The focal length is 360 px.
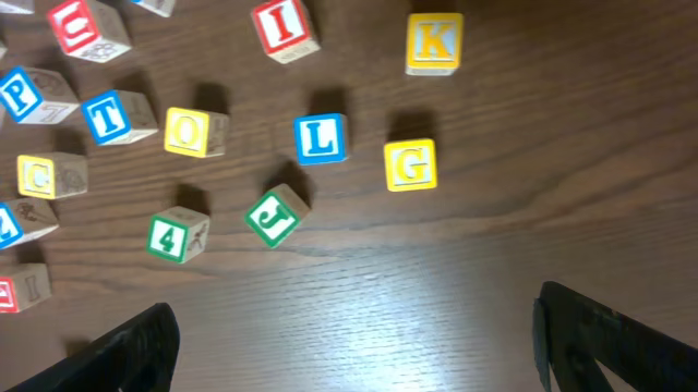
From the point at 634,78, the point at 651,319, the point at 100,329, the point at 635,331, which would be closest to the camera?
the point at 635,331

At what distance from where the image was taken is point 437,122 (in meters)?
0.240

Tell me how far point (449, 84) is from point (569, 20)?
81mm

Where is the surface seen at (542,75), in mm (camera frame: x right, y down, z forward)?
(127, -77, 226)

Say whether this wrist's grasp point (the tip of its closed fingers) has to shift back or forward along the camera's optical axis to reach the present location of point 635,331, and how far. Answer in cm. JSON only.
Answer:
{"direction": "back", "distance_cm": 3.0}

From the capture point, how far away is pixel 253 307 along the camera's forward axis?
284 mm

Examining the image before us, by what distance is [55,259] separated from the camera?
304 millimetres

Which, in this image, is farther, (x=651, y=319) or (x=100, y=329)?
(x=100, y=329)

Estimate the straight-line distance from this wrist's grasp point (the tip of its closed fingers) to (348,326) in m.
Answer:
0.193

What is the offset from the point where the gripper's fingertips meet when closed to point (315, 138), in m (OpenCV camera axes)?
(-0.018, -0.070, 0.128)

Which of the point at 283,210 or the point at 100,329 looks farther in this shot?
the point at 100,329

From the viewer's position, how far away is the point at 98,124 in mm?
242

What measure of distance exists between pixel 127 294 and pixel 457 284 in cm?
27.2

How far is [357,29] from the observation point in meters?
0.237

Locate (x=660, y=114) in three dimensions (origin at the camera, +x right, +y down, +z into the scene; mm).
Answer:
(198, -50, 221)

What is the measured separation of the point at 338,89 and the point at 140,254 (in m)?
0.210

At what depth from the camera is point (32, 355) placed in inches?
12.84

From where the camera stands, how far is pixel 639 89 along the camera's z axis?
0.721ft

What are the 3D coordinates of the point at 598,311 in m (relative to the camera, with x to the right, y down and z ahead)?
(0.053, 0.025, 0.073)

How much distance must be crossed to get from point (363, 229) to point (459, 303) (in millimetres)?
89

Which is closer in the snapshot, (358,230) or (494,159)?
(494,159)

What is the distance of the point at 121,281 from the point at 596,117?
1.246 ft

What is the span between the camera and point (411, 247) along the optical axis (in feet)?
0.845

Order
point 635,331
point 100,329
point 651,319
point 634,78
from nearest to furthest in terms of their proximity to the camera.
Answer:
point 635,331 → point 634,78 → point 651,319 → point 100,329

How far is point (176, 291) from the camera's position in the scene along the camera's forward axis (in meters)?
0.292

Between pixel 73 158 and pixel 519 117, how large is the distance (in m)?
0.329

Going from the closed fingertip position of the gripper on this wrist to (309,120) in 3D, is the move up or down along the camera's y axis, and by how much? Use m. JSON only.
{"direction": "up", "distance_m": 0.081}
